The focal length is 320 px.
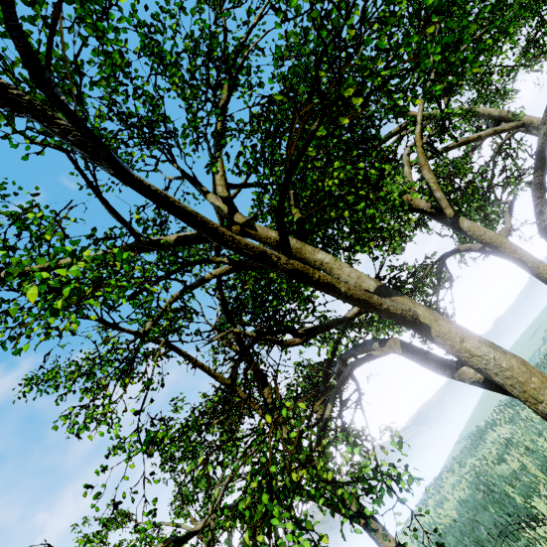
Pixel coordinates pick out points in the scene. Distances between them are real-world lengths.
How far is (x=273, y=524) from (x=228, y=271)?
5433 millimetres

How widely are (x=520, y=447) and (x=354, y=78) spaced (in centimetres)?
2788

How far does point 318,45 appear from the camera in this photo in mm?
5024

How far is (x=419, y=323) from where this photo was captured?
552cm

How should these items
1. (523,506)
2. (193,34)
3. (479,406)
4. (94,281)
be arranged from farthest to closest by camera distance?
(479,406) → (523,506) → (193,34) → (94,281)

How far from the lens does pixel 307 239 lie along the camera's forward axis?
10.7 meters

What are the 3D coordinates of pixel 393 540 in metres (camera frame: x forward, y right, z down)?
(10.14, 3.68, 8.18)

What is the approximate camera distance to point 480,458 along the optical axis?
2953cm

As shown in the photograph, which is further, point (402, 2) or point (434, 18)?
point (434, 18)

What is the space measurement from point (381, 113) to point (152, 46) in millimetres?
5781

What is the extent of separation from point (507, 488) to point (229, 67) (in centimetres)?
2690

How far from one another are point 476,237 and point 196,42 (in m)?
8.71

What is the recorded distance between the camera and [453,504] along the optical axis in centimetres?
2605

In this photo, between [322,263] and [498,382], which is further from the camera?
[322,263]

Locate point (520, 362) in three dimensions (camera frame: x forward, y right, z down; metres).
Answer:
(4.62, 3.50, 1.25)

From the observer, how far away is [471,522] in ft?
68.1

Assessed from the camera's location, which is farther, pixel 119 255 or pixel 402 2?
pixel 402 2

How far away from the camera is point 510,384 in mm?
4566

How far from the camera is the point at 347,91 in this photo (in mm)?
4779

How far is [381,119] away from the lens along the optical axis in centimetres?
825

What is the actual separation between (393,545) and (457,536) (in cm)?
1636

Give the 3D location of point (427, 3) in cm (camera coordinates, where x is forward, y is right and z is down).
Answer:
(557, 274, -483)

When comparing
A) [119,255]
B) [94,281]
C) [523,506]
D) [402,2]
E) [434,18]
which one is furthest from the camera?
[523,506]
